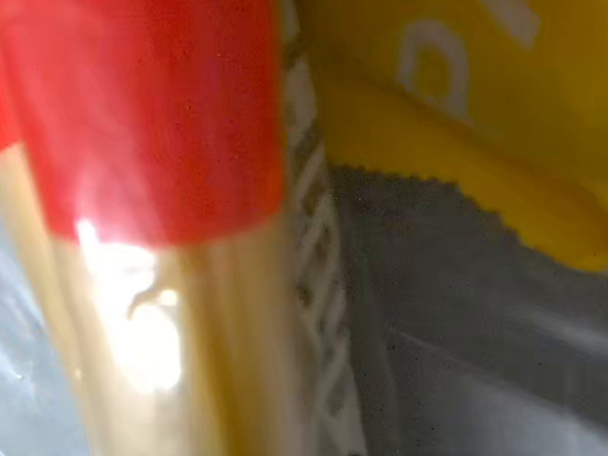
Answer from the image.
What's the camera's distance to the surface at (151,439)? 2.5 inches.
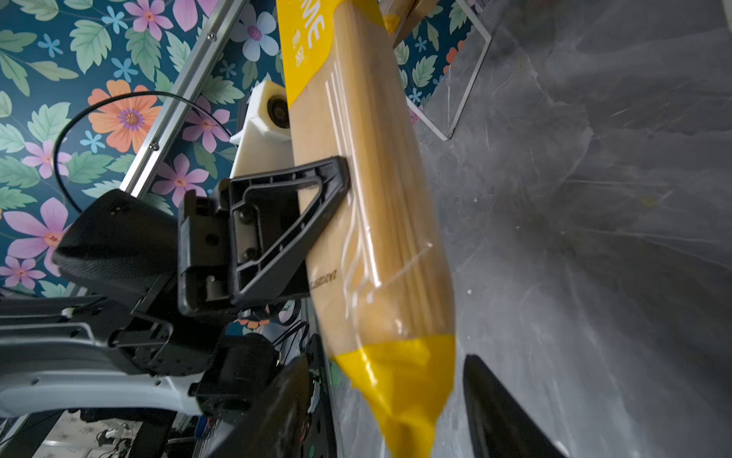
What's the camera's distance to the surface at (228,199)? 5.8 inches.
